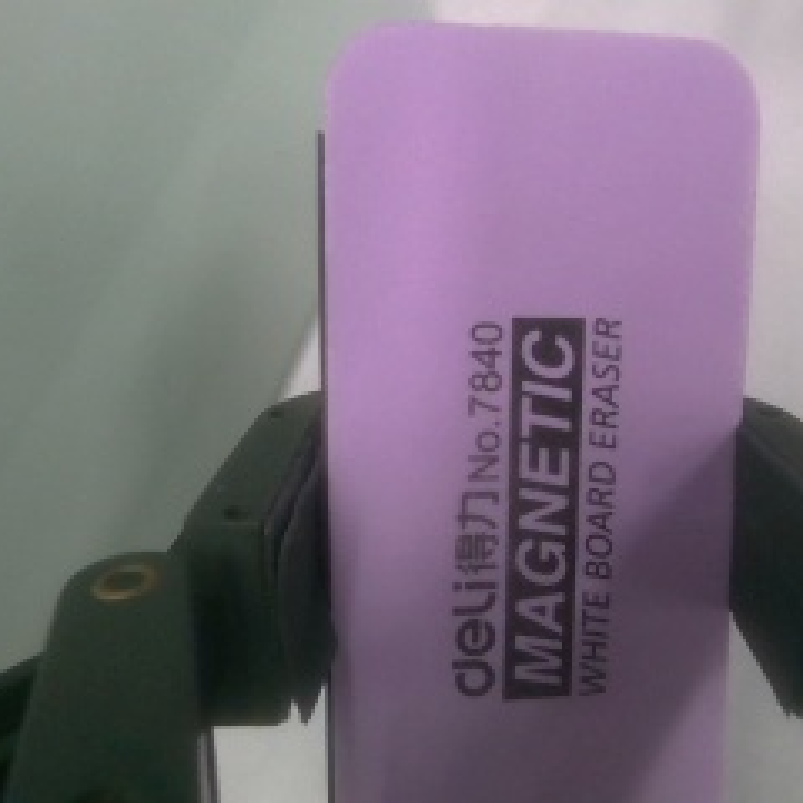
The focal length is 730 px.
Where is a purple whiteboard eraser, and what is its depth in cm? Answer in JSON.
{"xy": [540, 155], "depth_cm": 8.0}
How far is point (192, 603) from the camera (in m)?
0.065
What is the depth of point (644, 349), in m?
0.083
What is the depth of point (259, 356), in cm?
16.8
